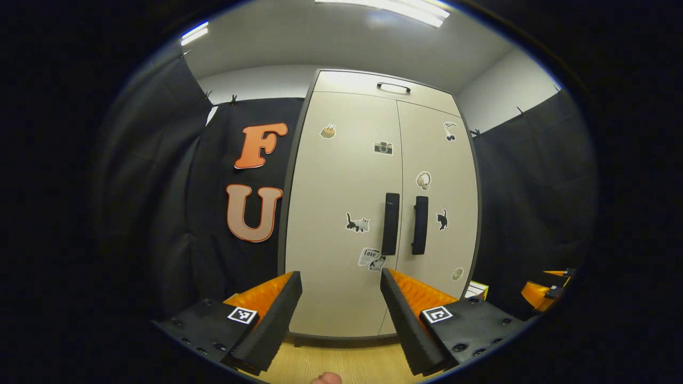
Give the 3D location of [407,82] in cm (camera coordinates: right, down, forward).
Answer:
(24.9, -46.9, 46.1)

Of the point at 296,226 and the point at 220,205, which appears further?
the point at 220,205

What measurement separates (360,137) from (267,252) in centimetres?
81.4

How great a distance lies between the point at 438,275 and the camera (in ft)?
1.162

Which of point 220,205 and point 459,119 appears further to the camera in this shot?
point 220,205

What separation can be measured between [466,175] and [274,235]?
2.994 ft

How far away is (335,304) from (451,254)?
1.108ft

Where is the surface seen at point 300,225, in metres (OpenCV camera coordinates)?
(-0.091, 0.079, 0.376)

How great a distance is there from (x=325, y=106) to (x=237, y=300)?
506 millimetres

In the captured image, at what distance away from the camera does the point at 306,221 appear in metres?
0.378

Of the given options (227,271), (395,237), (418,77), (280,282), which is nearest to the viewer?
(280,282)

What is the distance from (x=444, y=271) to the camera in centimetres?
35.6

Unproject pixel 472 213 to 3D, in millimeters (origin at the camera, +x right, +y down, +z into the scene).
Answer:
(376, 61, 376)

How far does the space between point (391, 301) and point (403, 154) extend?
1.274ft

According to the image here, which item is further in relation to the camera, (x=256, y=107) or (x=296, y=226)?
(x=256, y=107)

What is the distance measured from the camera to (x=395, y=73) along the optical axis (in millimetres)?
1424

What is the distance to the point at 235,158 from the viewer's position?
854 millimetres

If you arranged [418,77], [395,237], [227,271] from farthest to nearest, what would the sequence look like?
[418,77] > [227,271] > [395,237]

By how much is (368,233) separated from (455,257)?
268 millimetres

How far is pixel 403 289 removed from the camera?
0.337 ft

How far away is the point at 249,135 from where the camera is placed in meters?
0.892

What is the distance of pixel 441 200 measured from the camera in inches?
15.20

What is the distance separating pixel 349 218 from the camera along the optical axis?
1.247 feet
